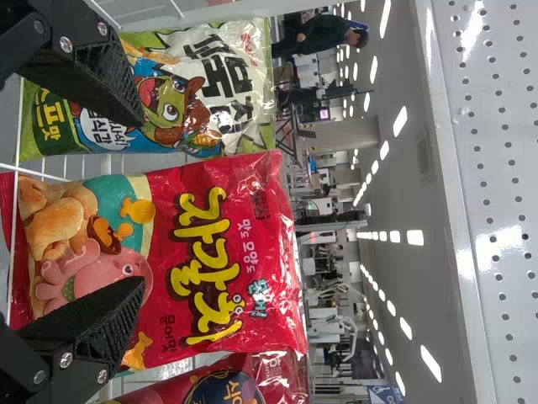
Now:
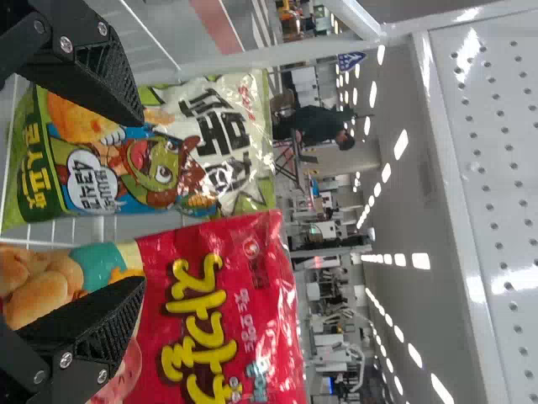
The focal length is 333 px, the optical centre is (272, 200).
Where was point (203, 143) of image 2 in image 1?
[207, 85]
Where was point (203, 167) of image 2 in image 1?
[208, 108]
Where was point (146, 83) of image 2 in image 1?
[151, 29]
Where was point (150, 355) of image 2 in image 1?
[160, 275]
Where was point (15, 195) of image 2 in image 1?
[31, 127]
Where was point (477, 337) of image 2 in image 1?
[459, 265]
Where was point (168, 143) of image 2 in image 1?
[175, 82]
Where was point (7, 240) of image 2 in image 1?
[25, 170]
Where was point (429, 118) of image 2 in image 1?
[424, 65]
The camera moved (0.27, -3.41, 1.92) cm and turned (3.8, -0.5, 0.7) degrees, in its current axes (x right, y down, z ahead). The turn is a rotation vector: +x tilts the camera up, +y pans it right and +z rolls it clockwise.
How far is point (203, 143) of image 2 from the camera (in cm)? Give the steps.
Match in image 1: (207, 85)
Lens distortion: small
With the camera's turn undone = (207, 85) rotated by (-3.8, 0.5, -0.7) degrees = (210, 110)
Parallax in y = 110 - 143 = -33 px
Pixels from centre = 110 - 200 = -90 px
Depth = (focal length * move down - pixels from centre * move ahead) / parallax = (333 * (-3.41) - (-90) * 1.92) / (-33) = (-1135.53 - (-172.8)) / (-33) = -962.73 / (-33) = 29.2 cm
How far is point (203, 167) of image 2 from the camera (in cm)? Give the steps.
Match in image 1: (208, 108)
Lens distortion: small
With the camera's turn undone = (208, 108) rotated by (-3.8, 0.5, -0.7) degrees = (211, 132)
Parallax in y = 132 - 167 = -35 px
Pixels from centre = 132 - 200 = -68 px
Depth = (focal length * move down - pixels from centre * move ahead) / parallax = (333 * (-3.41) - (-68) * 1.92) / (-35) = (-1135.53 - (-130.56)) / (-35) = -1004.97 / (-35) = 28.7 cm
